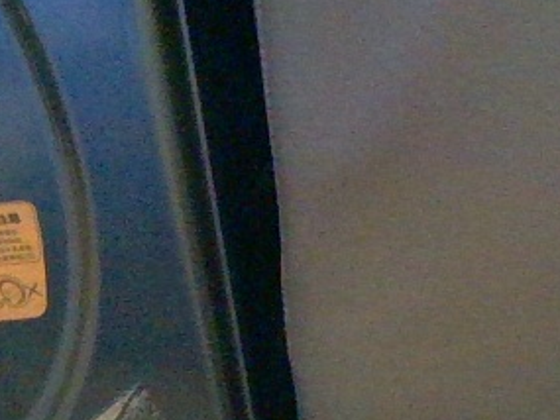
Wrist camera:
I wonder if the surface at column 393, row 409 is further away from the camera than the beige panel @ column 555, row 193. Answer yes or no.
Yes.
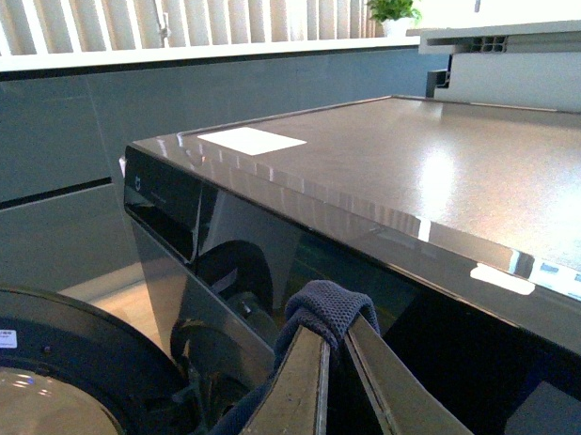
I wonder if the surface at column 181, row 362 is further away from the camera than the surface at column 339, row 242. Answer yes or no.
Yes.
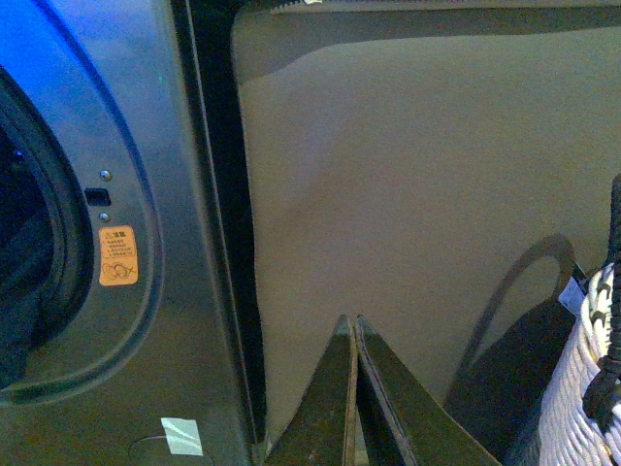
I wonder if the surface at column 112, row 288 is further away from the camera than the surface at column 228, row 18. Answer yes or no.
Yes.
